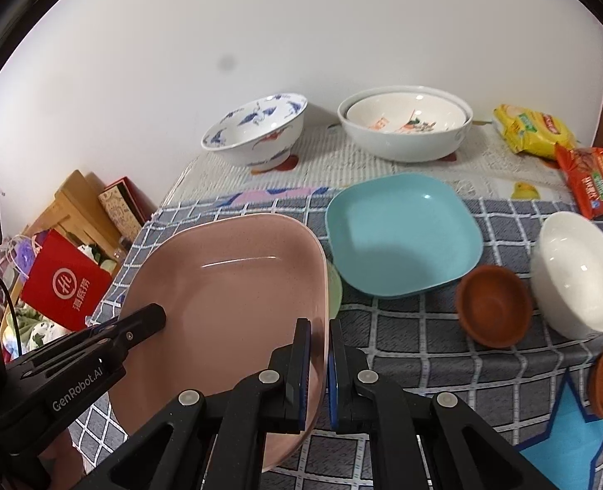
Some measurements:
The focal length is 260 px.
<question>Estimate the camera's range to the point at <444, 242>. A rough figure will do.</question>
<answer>Close to 23 centimeters.</answer>
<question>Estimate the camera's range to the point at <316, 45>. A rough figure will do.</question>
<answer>Close to 34 centimeters.</answer>
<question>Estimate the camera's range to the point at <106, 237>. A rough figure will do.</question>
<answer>Close to 70 centimeters.</answer>
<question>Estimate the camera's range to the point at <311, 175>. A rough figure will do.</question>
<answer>Close to 36 centimeters.</answer>
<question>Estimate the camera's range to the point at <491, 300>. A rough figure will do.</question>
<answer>Close to 17 centimeters.</answer>
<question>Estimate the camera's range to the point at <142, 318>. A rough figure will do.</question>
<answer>Close to 14 centimeters.</answer>
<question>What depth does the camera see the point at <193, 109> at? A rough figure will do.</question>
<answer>47 centimeters from the camera.</answer>
